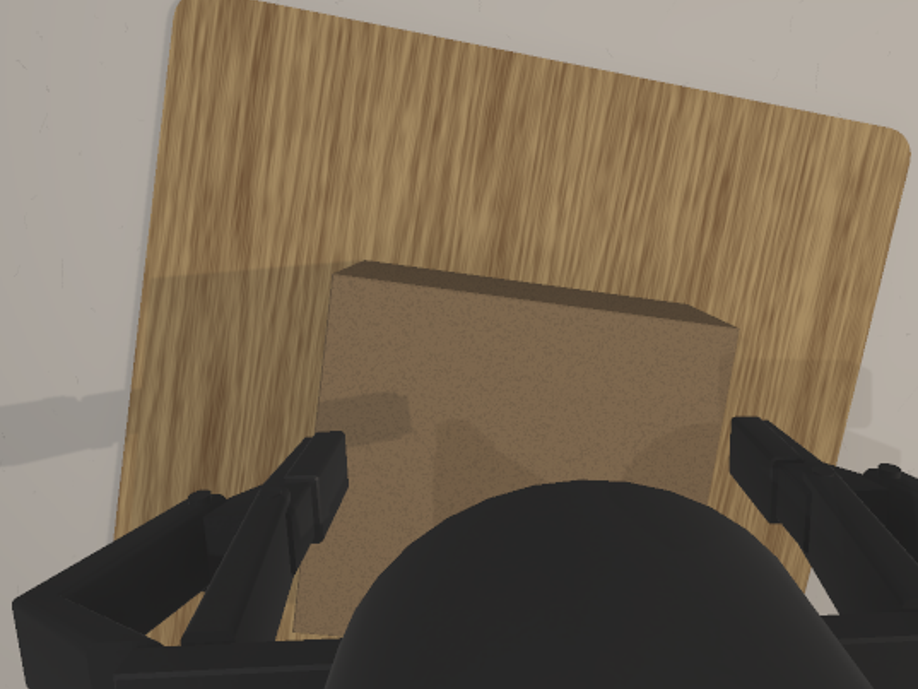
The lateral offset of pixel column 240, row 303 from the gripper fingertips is 5 in left.
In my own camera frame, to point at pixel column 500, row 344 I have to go up.
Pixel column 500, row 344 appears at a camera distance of 10 in.
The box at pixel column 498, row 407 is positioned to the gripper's left.
